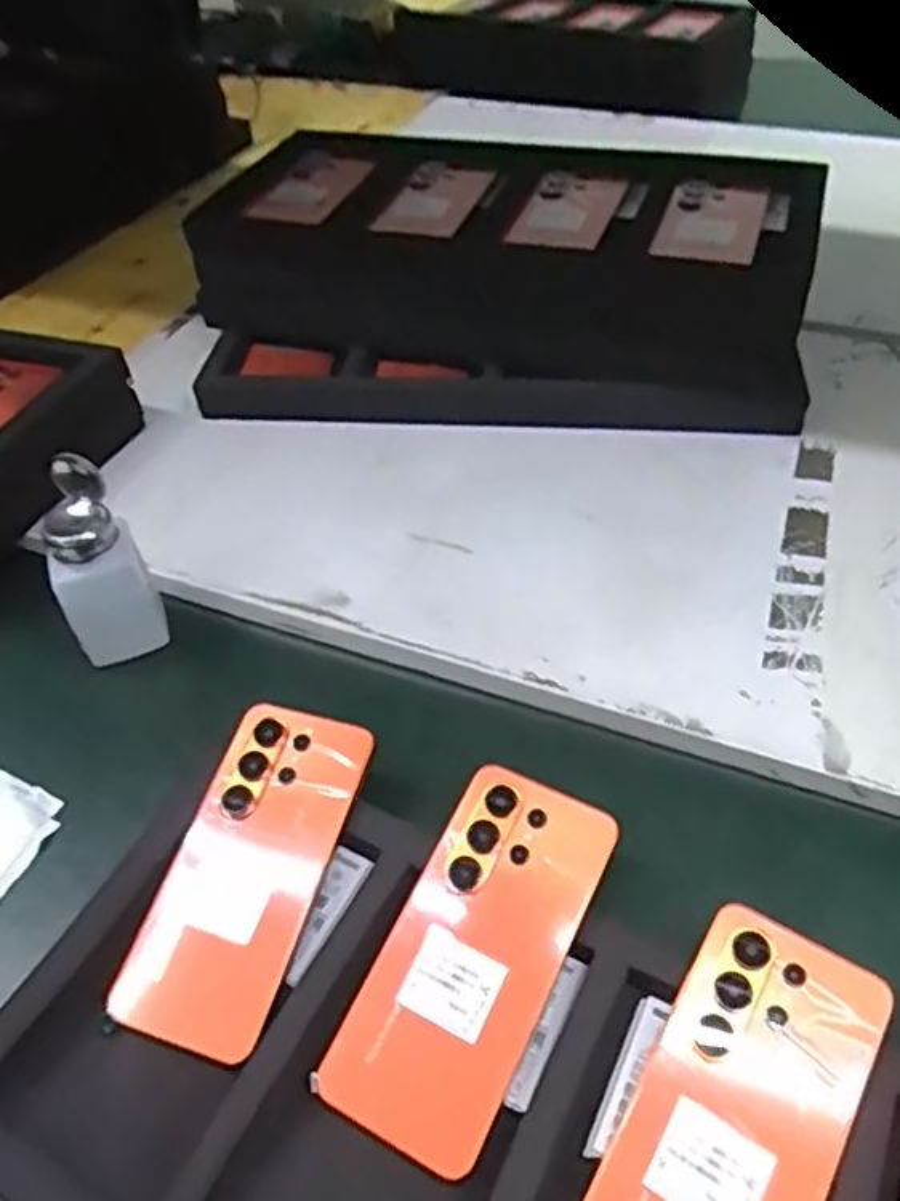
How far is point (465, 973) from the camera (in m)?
0.419
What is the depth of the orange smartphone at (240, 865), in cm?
46.0
